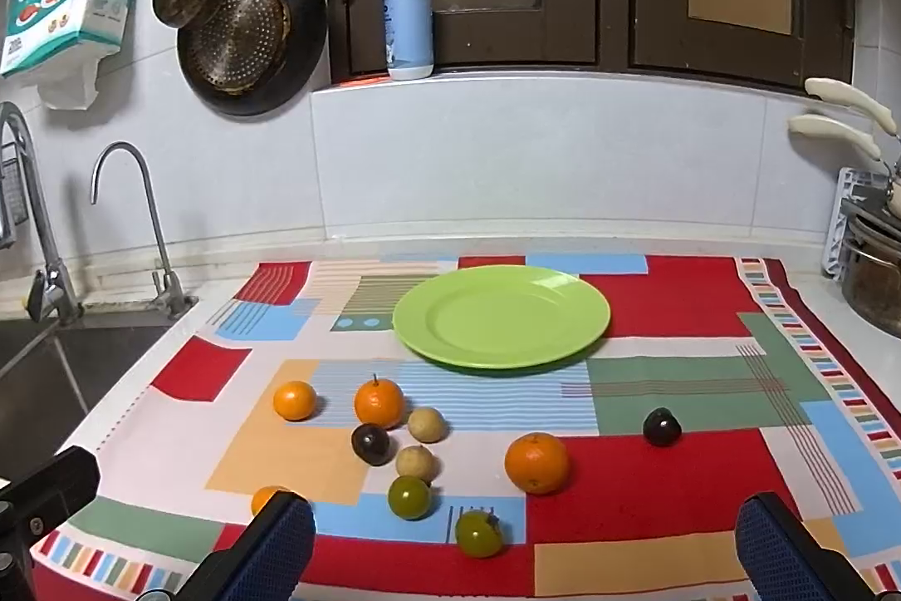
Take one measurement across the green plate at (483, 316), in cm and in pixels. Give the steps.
Actual size ≈ 21.6 cm
Edges: (393, 317), (609, 317)
Size in pixels = 609 - 393 = 216 px
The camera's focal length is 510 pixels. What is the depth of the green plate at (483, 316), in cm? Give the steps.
Depth = focal length * actual size / size in pixels = 510 * 21.6 / 216 = 51.0 cm
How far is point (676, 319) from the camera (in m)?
0.535
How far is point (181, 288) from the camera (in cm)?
59.3
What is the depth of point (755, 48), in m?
0.576
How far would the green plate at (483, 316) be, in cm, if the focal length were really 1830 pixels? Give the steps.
Depth = focal length * actual size / size in pixels = 1830 * 21.6 / 216 = 183.0 cm
